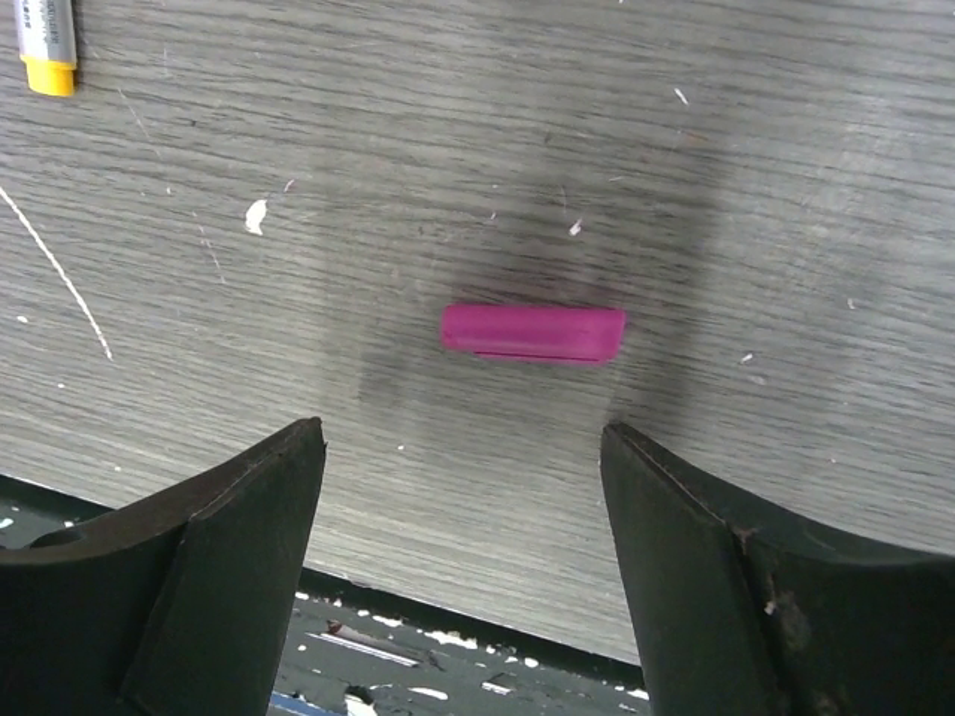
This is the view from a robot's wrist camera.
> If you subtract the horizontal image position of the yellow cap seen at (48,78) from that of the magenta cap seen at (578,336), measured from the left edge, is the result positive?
Yes.
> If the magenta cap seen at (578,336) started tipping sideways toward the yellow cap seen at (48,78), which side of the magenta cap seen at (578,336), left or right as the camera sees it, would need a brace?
Left.
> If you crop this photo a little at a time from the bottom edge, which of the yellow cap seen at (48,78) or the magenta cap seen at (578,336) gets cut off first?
The magenta cap.
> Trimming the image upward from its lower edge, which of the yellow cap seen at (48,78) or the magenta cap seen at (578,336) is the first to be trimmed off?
The magenta cap.
